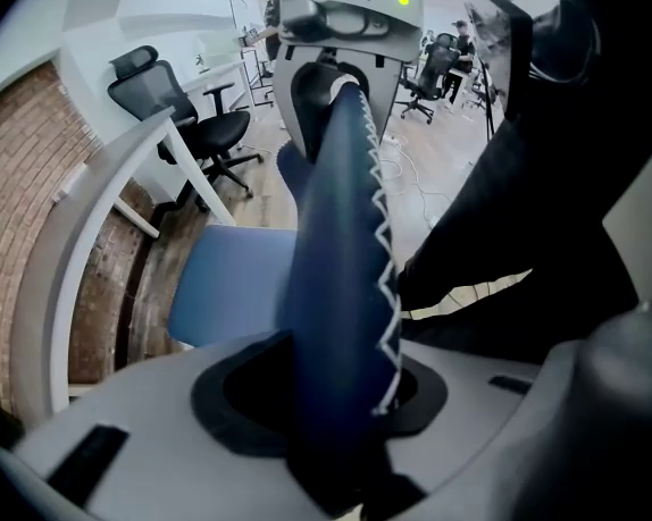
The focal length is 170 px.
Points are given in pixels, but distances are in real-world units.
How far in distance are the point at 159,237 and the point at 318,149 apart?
149.4 cm

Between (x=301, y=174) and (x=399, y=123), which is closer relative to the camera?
(x=301, y=174)

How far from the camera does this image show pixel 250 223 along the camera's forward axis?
1019 millimetres

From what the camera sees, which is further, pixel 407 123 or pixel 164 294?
pixel 407 123

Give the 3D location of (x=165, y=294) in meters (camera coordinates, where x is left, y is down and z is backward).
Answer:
(0.997, 0.232, -0.822)

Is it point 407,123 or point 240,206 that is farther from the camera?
point 407,123

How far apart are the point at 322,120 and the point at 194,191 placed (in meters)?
1.538

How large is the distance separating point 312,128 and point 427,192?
52.70 inches

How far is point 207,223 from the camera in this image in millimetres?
1022

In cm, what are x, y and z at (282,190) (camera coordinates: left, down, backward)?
(30.8, -49.7, -112.5)

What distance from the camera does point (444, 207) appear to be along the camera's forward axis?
3.602ft

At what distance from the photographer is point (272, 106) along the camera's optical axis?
1807mm

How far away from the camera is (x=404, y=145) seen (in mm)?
1377

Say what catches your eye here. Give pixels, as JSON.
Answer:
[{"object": "backrest", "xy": [152, 82]}]

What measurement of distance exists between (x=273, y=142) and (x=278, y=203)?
2.768ft

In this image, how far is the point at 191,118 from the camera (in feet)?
1.659

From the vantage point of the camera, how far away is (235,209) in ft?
3.478

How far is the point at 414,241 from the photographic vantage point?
39.08 inches
